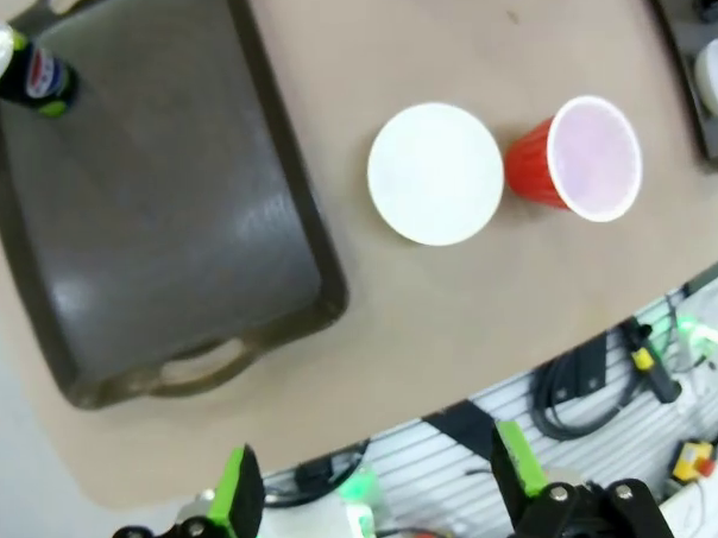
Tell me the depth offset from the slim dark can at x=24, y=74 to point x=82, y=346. 10.3 cm
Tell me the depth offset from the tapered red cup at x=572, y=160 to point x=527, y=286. 6.2 cm
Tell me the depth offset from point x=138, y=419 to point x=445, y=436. 23.1 cm
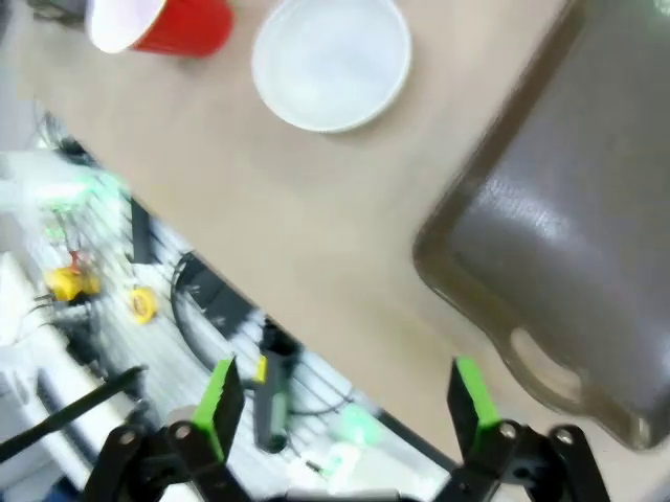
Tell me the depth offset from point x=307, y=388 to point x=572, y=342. -27.8 cm
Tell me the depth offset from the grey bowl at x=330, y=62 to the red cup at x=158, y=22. -6.8 cm
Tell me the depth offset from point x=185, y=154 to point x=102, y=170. 24.6 cm
